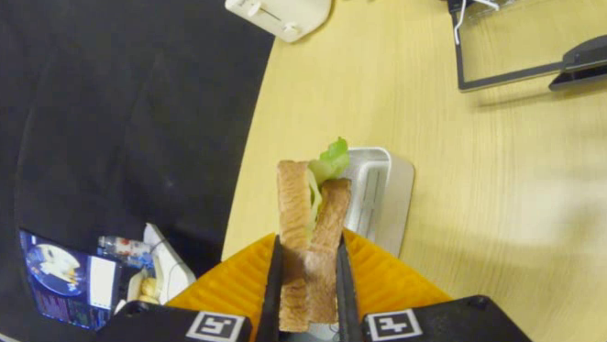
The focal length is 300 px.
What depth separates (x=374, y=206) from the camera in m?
0.310

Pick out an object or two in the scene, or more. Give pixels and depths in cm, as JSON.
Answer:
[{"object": "white rectangular dish", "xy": [385, 192], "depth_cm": 26.8}, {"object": "ribbed orange mat", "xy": [390, 279], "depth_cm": 10.4}]

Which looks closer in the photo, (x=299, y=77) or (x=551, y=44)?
(x=551, y=44)

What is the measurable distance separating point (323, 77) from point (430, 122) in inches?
8.75

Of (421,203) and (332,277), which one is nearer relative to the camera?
(332,277)

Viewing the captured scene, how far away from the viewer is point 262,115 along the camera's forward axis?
573 millimetres

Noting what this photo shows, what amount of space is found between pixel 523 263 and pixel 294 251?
0.206 m

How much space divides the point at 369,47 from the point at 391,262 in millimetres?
365

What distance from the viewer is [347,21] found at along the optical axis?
0.424 metres

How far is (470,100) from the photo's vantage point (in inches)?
10.05

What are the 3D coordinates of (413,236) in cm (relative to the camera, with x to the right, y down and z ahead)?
(11.1, 8.1, 28.4)

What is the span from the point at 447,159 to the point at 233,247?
420 mm

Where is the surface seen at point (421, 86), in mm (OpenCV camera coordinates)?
(135, -106, 305)

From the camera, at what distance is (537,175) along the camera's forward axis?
19.5 centimetres

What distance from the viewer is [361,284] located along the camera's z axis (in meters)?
0.103

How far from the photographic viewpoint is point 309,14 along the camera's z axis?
425 millimetres

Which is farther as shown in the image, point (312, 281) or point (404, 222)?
point (404, 222)

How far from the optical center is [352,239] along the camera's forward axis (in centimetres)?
14.2
